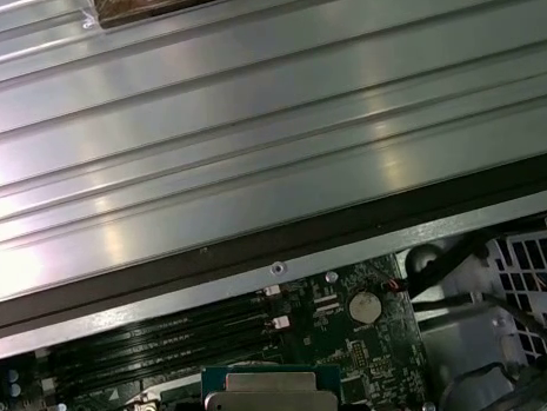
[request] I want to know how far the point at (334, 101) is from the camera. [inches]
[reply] Roughly 13.4 inches.
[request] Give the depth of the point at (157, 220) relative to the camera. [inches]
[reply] Roughly 12.7 inches.
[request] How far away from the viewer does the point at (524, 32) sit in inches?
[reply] Roughly 13.8 inches.
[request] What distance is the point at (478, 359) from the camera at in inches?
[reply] Roughly 12.3 inches.
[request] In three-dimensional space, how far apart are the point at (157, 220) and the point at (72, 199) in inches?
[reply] Roughly 2.5 inches.
